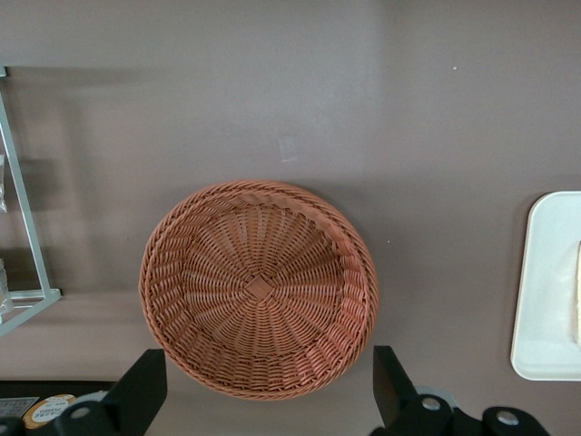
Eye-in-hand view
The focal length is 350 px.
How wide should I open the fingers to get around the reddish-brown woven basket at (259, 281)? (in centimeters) About 29.4 cm
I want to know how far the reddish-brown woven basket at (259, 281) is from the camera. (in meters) About 0.481 m
